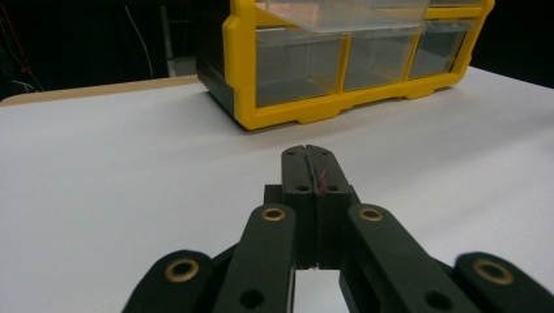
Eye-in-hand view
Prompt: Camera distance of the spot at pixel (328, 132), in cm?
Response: 32.4 centimetres

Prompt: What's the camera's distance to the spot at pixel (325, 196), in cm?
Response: 8.4 centimetres

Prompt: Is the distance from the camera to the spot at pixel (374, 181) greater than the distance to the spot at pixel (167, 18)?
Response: no

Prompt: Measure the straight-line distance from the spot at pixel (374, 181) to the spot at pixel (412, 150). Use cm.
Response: 8.1 centimetres

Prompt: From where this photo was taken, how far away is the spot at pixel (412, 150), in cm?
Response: 30.0 centimetres

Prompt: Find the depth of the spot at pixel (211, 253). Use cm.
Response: 18.1 centimetres

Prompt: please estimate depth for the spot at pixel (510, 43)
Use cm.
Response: 111.9 centimetres

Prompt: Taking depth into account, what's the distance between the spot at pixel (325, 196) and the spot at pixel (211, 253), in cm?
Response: 12.3 centimetres

